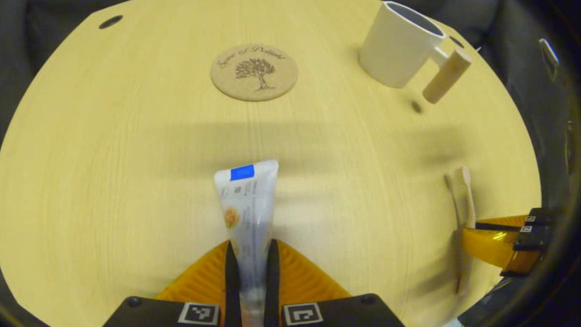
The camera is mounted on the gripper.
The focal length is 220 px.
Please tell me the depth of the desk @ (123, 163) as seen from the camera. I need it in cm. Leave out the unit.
16.0

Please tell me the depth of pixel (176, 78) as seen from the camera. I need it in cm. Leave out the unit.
20.2

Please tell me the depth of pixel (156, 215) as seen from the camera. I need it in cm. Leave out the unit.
15.1

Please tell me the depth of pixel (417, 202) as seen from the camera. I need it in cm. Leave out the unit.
19.8

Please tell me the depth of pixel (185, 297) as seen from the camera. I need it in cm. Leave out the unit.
6.9

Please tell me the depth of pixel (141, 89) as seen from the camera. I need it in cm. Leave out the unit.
19.0

